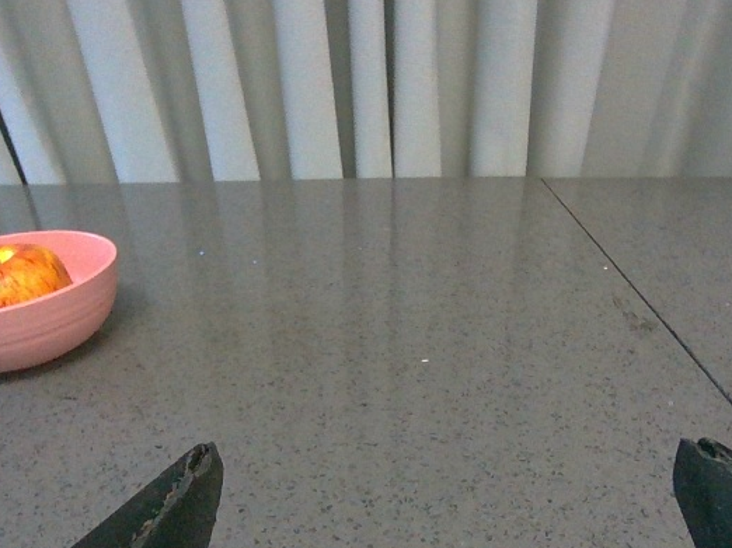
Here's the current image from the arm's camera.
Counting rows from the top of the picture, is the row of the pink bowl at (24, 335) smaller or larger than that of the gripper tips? smaller
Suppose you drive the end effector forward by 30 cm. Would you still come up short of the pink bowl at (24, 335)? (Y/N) N
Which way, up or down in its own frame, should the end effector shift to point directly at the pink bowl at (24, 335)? down
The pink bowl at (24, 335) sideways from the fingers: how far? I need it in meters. left 0.21
